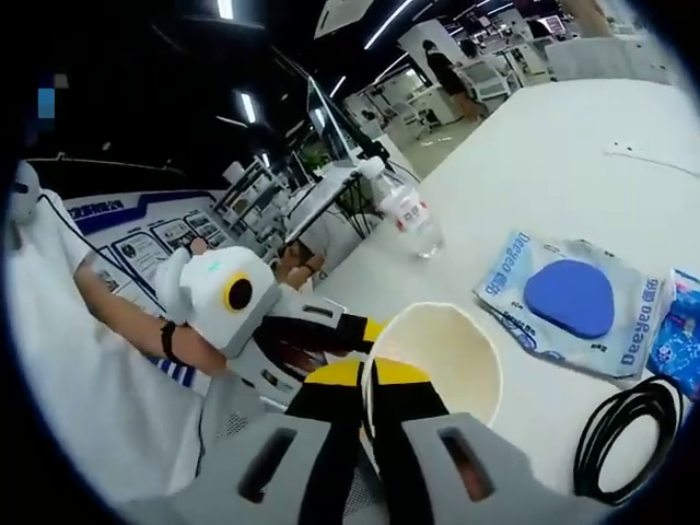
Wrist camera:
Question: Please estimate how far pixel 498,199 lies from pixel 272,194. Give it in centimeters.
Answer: 469.9cm

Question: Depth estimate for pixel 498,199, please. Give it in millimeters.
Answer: 333mm

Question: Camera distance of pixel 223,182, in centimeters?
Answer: 421.3cm

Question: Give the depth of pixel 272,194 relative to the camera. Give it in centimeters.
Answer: 440.6cm

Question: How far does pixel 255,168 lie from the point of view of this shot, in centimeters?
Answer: 421.9cm

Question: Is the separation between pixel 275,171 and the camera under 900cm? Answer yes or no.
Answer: Yes

